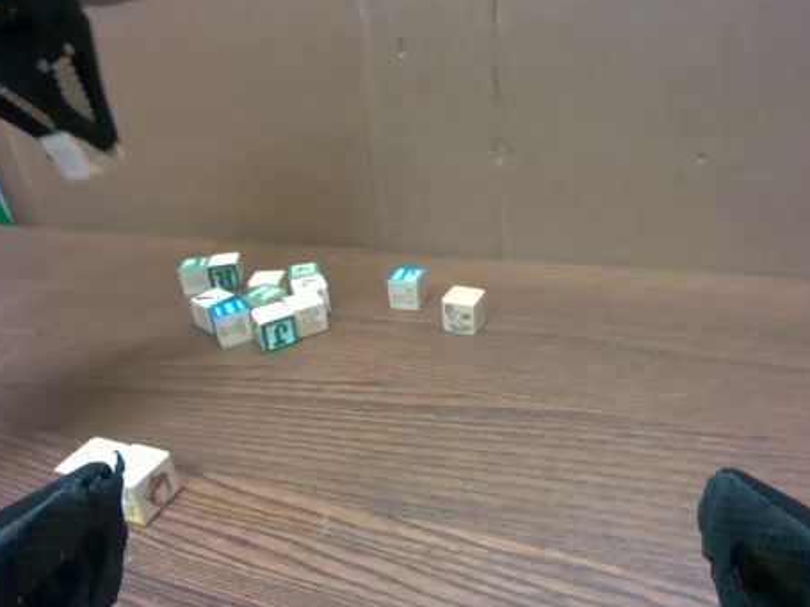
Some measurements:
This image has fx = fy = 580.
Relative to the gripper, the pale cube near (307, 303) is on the left.
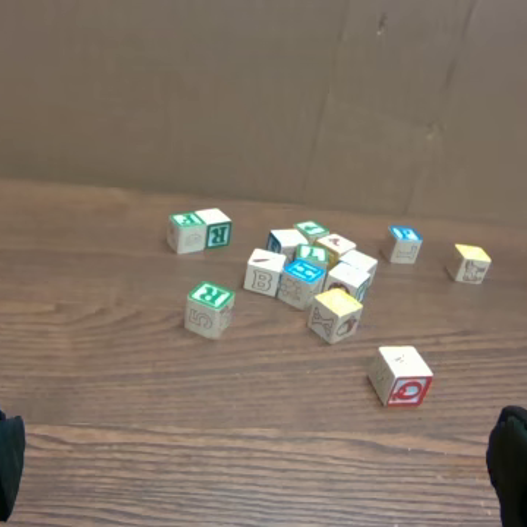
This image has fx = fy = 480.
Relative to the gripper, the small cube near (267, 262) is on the right.
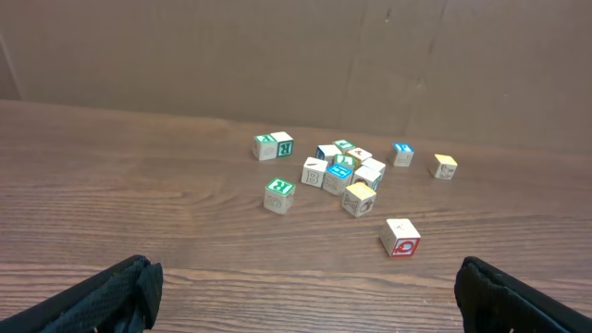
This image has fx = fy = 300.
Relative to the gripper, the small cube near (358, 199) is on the right.
